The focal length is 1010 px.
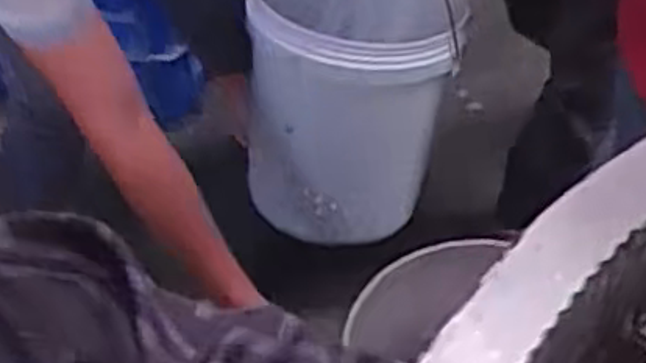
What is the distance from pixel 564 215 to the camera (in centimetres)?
60.8

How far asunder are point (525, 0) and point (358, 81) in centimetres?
28.9

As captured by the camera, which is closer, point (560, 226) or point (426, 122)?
point (560, 226)

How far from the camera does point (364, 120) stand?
132.9cm

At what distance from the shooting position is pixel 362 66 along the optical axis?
130.2 cm

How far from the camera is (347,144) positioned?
1370mm

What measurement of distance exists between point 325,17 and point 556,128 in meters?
0.377

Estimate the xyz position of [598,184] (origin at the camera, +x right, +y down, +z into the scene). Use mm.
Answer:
(169, 2, 621)

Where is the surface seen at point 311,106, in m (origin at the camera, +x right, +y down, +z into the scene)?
(-0.016, -0.100, 1.346)

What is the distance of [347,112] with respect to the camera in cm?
132.9

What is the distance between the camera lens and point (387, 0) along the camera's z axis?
146.3 centimetres

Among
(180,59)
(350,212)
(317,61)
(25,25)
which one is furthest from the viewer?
(180,59)

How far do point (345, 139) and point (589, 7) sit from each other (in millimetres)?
364

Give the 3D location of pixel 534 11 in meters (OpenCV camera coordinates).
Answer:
(0.297, -0.239, 1.413)

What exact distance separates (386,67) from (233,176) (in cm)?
78.2

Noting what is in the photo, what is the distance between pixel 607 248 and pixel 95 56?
2.223 feet

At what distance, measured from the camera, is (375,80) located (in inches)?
51.28

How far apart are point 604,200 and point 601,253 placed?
41mm

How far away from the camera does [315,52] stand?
130.1cm

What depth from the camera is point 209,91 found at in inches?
75.50

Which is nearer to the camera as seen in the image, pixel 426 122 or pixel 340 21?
pixel 426 122

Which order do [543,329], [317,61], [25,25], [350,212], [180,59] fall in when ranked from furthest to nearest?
[180,59] → [350,212] → [317,61] → [25,25] → [543,329]
